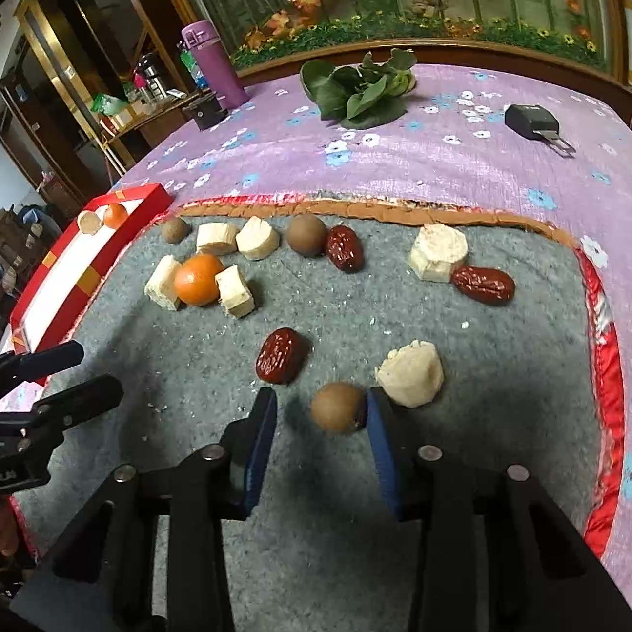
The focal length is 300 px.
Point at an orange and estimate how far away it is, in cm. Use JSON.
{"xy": [193, 283], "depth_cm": 16.5}
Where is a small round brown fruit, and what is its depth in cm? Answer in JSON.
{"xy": [337, 404], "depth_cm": 11.0}
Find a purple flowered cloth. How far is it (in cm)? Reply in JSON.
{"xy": [451, 151], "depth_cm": 20.9}
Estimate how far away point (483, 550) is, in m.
0.079
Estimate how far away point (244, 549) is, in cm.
10.3
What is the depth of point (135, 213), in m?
0.263
